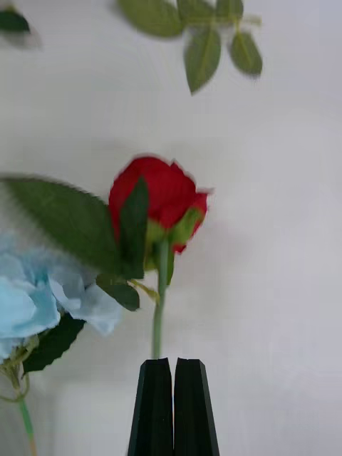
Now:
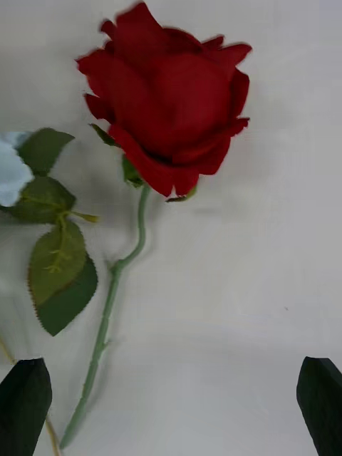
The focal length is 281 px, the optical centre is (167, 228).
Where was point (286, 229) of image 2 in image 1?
[286, 364]
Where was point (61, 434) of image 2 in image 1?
out of view
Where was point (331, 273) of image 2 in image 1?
[321, 406]
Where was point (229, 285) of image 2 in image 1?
[238, 408]
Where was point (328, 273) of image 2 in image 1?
[319, 406]
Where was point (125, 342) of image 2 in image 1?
out of view
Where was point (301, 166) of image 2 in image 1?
[299, 315]
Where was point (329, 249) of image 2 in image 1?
[319, 385]
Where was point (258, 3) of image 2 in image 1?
[273, 202]
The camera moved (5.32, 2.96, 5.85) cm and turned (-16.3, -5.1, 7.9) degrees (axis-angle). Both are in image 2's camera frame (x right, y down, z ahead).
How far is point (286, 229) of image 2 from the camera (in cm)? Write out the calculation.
In image 1: (286, 364)
Lens distortion: small
With the camera's turn undone = (286, 364) rotated by (16.3, 5.1, -7.9) degrees = (317, 261)
Parallax in y = 261 - 229 = 32 px
Pixels from centre = 261 - 228 = 33 px
Depth = (focal length * move down - pixels from centre * move ahead) / parallax = (281 * 2.96 - 33 * 5.85) / 32 = (831.76 - 193.05) / 32 = 638.71 / 32 = 20.0 cm
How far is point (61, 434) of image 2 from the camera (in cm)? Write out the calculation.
In image 1: out of view, so can't triangulate
Estimated depth ≈ 23.4 cm
